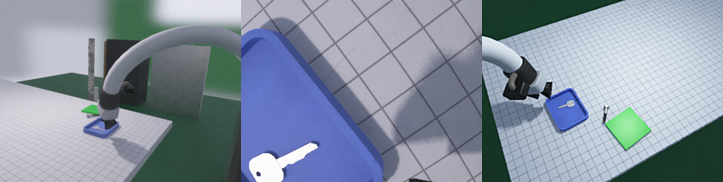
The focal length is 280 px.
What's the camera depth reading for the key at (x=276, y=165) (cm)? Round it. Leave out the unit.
17

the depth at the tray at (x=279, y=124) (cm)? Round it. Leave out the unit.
17

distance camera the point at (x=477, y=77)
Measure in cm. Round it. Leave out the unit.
16

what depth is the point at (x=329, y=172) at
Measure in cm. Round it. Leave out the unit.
17

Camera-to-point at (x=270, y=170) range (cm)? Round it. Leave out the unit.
17

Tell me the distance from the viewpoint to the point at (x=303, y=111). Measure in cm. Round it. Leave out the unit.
17

